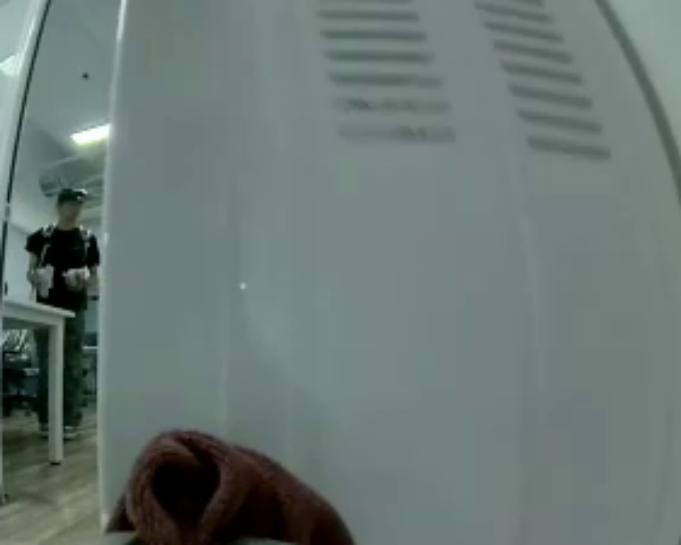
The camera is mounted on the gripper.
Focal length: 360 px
Give the depth of the spot at pixel (76, 497) relative to the camera. ~874mm
Which one is closer up, the spot at pixel (39, 318) or the spot at pixel (1, 204)? the spot at pixel (1, 204)
Can you tell how far the spot at pixel (73, 497) is from the camera? ~870mm
How far off is the spot at pixel (71, 366) from whoever took this picture? ~1578mm
If you stretched a string from the spot at pixel (73, 497) straight to the spot at pixel (39, 318), how long would it be? ~829mm
